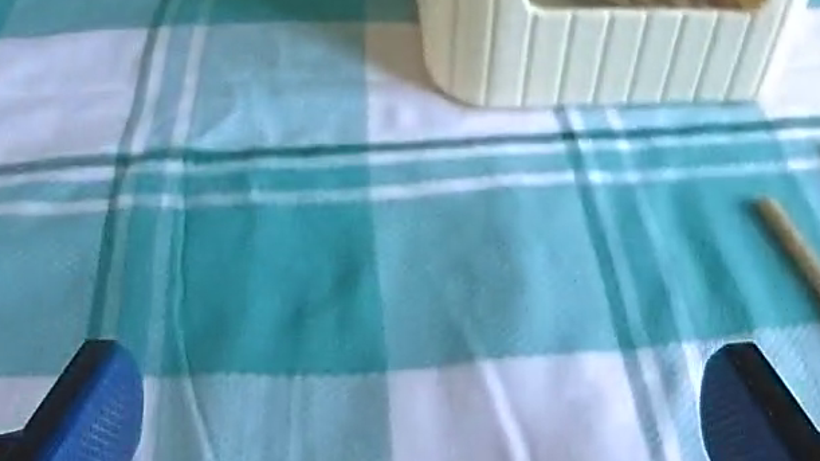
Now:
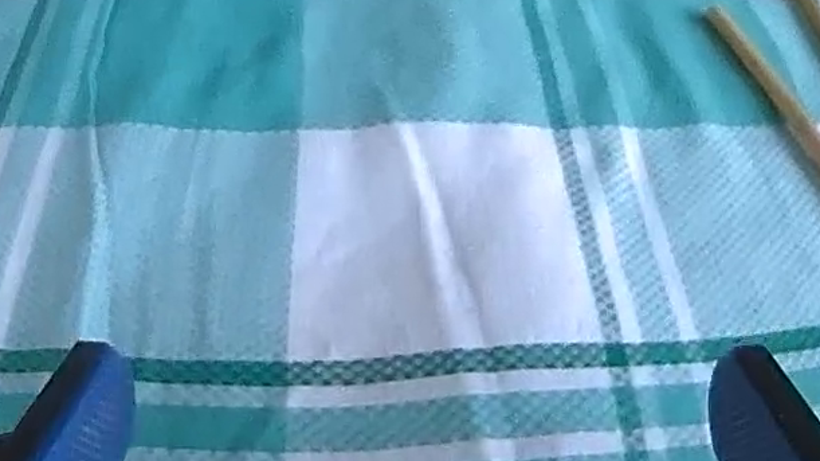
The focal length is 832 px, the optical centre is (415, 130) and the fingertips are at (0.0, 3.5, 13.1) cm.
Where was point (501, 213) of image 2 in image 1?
[581, 450]
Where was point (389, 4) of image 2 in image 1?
[458, 223]
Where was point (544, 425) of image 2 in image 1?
out of view
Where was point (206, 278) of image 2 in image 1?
out of view
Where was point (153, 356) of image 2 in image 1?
out of view
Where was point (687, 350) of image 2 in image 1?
out of view
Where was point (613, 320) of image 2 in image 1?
out of view
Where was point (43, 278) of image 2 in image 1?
out of view
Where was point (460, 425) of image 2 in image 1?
out of view
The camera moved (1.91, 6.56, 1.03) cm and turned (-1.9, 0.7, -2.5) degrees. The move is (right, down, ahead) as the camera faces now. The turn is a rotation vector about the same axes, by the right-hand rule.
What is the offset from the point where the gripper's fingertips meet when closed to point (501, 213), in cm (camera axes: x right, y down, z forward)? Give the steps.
Match in image 1: (581, 450)
Lens distortion: too large to triangulate
Depth by eye ≈ 22.2 cm
Right of the camera = (x − centre x) × depth / focal length = (501 − 415) × 22.2 / 832 = 2.3 cm
Down from the camera = (y − centre y) × depth / focal length = (213 − 130) × 22.2 / 832 = 2.2 cm
From the fingertips = (right, down, depth) − fingertips = (2.3, 2.2, 22.2) − (0.0, 3.5, 13.1) = (2.3, -1.3, 9.1) cm
Between the fingers? no
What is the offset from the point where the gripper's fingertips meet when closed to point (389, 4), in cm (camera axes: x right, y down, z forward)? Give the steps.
Match in image 1: (458, 223)
Lens distortion: small
Without the rotation = (458, 223) rotated by (1.9, -0.7, 2.5) degrees = (444, 197)
Disparity in y = 197 − 4 = 193 px
Pixels from centre = 197 − 130 = 67 px
Depth = (focal length × move down − pixels from centre × move ahead) / disparity = (832 × 6.56 − 67 × 1.03) / 193 = (5457.92 − 69.01) / 193 = 5388.91 / 193 = 27.9 cm
Right of the camera = (x − centre x) × depth / focal length = (389 − 415) × 27.9 / 832 = -0.9 cm
Down from the camera = (y − centre y) × depth / focal length = (4 − 130) × 27.9 / 832 = -4.2 cm
From the fingertips = (right, down, depth) − fingertips = (-0.9, -4.2, 27.9) − (0.0, 3.5, 13.1) = (-0.9, -7.7, 14.8) cm
Between the fingers? no
